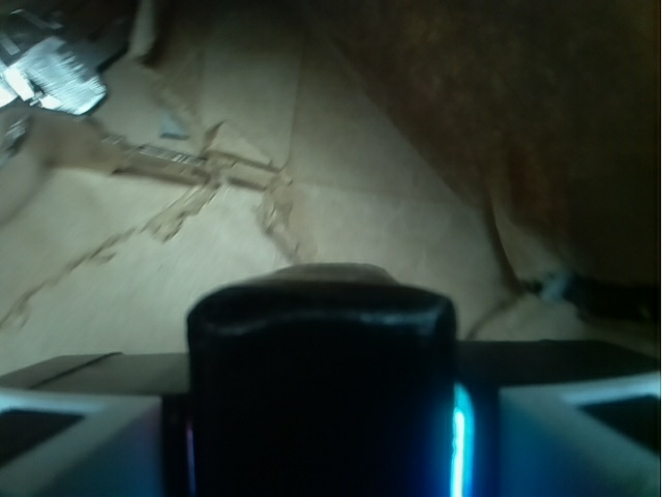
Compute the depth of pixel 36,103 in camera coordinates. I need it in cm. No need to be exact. about 9 cm
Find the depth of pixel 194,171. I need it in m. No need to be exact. about 0.10 m
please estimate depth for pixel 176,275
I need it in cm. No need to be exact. about 9 cm
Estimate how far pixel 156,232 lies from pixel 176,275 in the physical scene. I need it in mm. about 14 mm
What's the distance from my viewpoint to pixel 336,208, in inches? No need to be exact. about 4 in
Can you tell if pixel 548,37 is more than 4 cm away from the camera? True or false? true
